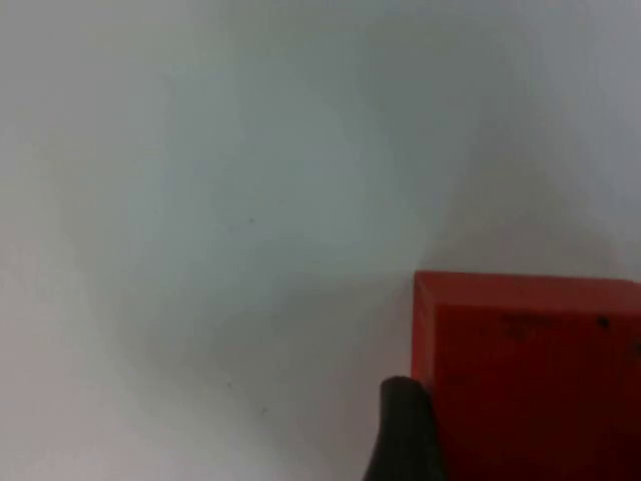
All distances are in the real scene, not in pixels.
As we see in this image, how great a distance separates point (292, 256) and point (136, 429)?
0.060m

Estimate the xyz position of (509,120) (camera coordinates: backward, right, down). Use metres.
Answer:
(-0.142, 0.044, -0.032)

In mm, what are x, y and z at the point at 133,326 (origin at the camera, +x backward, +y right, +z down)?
(-153, -46, 17)

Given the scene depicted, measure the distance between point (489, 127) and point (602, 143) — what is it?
0.083ft

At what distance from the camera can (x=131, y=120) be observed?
0.492ft

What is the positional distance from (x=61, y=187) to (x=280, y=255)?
57 mm

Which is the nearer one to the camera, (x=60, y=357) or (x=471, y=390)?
(x=471, y=390)

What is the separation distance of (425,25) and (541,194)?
0.048m

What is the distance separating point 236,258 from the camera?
14.9 centimetres

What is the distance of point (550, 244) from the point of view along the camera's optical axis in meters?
0.142

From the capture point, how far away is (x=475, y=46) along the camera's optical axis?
0.464ft

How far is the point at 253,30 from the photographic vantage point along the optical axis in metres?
0.146

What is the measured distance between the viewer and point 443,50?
0.467 ft

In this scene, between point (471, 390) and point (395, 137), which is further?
point (395, 137)

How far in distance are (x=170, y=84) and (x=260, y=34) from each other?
25 millimetres

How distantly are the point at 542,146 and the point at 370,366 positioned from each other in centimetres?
6.5

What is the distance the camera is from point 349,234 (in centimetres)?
14.7

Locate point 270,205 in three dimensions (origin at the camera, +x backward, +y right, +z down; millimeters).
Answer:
(-148, -12, -13)

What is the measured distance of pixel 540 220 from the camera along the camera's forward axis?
14.2 cm

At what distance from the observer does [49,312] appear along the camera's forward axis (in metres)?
0.155

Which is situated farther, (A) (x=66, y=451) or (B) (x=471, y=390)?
(A) (x=66, y=451)
